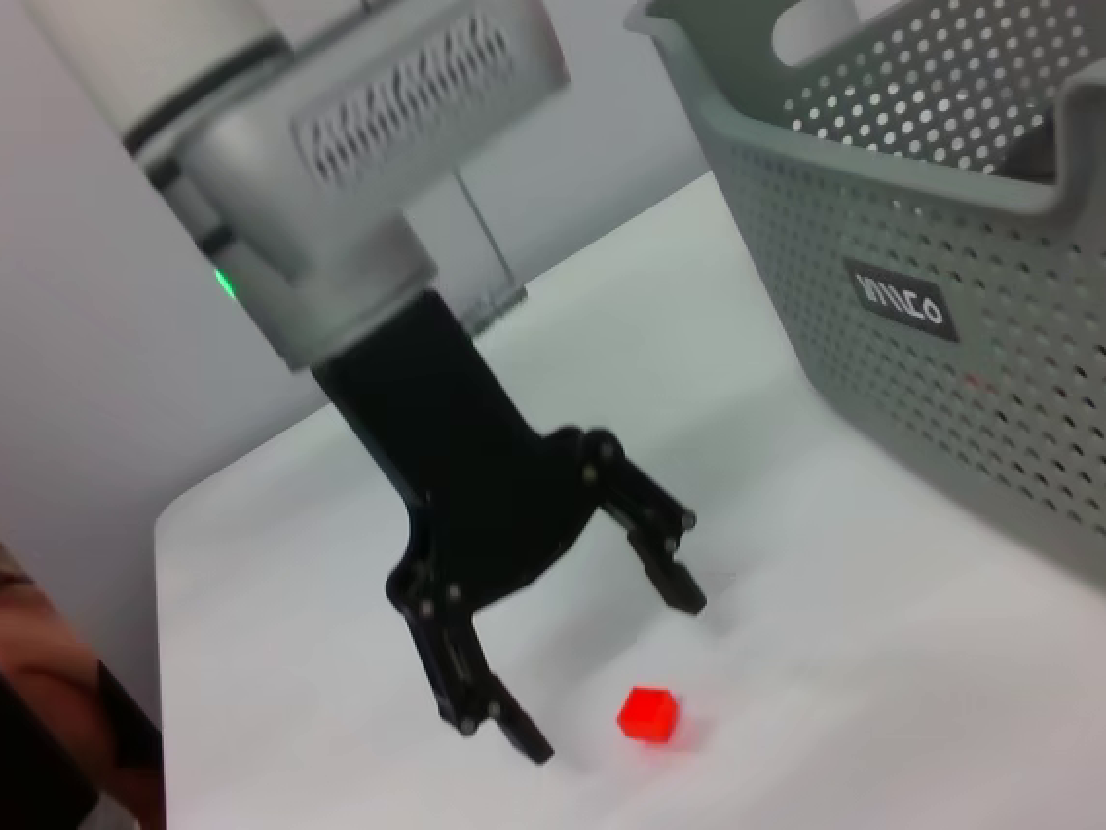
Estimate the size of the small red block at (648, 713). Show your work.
Real span ≈ 1.9 cm
Edges: (624, 708), (677, 721)
Apparent span = √((677 - 624)² + (721 - 708)²) = 55 px
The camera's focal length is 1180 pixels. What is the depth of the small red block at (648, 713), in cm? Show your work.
Depth = focal length × real span / apparent span = 1180 × 1.9 / 55 = 40.8 cm
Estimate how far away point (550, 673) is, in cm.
47.4
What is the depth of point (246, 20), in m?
0.333
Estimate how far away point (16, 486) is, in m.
0.792
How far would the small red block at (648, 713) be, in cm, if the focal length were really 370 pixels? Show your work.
Depth = focal length × real span / apparent span = 370 × 1.9 / 55 = 12.8 cm
